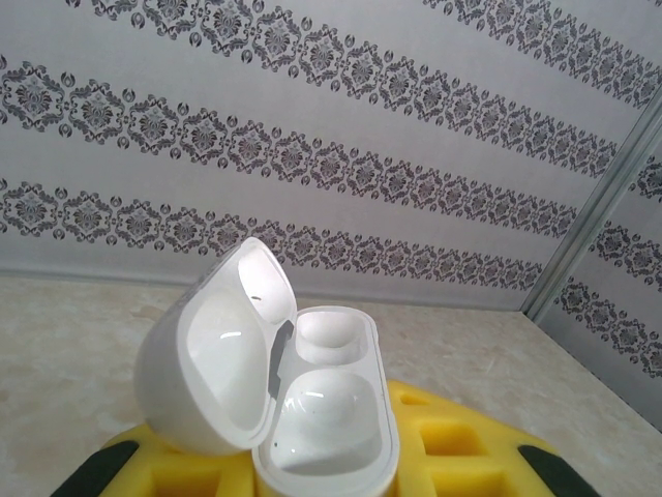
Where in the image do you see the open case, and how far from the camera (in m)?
(326,435), 0.066 m

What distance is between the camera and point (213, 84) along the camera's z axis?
0.486m

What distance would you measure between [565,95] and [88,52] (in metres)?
0.694

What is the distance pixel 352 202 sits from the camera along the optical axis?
633 millimetres

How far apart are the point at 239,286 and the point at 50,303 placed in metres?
0.483

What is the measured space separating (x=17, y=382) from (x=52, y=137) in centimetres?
26.6

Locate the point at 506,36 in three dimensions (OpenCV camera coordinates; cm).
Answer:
(26.2, -30.9, 58.0)

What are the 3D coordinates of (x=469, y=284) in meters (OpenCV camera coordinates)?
(0.293, 0.065, 0.820)

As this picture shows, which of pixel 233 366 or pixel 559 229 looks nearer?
pixel 233 366

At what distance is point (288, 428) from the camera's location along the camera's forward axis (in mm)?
66

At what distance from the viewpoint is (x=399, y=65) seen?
0.550m

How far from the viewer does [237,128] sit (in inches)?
20.52

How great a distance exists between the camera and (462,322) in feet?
2.446

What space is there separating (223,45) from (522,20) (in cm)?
42.4

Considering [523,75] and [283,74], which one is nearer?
[283,74]

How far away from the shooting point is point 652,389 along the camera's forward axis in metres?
0.701

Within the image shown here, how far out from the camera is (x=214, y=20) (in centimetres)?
45.4

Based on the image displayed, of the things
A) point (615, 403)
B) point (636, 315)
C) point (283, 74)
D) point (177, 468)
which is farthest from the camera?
point (636, 315)
